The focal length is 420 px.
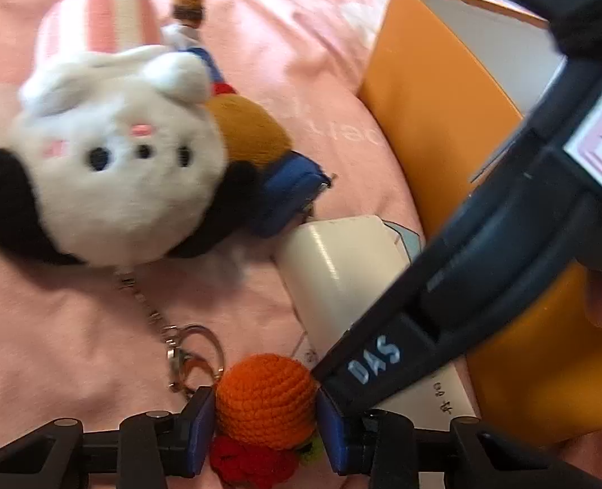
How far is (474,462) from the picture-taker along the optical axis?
2.84 inches

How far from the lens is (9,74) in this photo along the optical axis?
14.2 centimetres

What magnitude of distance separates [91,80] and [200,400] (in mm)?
105

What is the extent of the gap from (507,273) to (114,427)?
121 millimetres

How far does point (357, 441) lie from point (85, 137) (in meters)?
0.114

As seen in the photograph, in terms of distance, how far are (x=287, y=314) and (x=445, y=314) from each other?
5.46 inches

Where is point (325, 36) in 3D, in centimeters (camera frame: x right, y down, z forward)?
(2.3, -17.4, 31.9)

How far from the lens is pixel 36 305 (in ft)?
0.387

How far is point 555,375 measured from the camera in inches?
6.11

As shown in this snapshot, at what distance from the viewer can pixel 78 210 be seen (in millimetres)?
113

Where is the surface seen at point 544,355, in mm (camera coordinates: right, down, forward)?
(110, 46, 162)

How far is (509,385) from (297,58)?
24.5 cm

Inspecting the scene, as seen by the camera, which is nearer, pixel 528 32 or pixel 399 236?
pixel 399 236

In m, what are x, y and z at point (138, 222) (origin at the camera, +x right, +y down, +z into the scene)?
(-0.049, -0.008, 0.122)

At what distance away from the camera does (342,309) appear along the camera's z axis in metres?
0.183

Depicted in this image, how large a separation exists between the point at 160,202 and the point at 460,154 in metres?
0.166

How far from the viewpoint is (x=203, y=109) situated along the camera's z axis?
14.2 cm

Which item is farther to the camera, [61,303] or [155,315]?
[155,315]

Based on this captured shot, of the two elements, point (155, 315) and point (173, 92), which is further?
point (155, 315)

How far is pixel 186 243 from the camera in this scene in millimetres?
148

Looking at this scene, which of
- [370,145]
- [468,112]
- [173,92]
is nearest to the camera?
[173,92]

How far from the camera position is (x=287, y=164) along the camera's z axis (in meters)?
0.187

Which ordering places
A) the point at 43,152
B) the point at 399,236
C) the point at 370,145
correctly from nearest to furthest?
the point at 43,152 < the point at 399,236 < the point at 370,145
